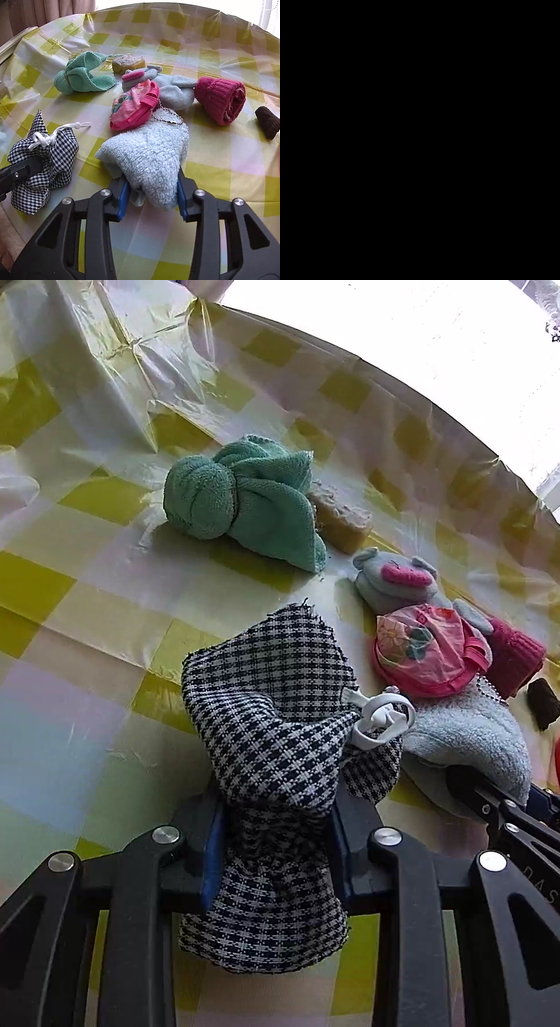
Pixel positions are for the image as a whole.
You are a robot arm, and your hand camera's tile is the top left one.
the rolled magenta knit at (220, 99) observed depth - 5.1 in
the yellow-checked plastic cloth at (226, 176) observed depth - 4.7 in
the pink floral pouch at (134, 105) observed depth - 5.4 in
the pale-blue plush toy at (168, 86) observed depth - 6.0 in
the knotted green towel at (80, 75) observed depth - 7.7 in
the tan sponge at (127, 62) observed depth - 9.0 in
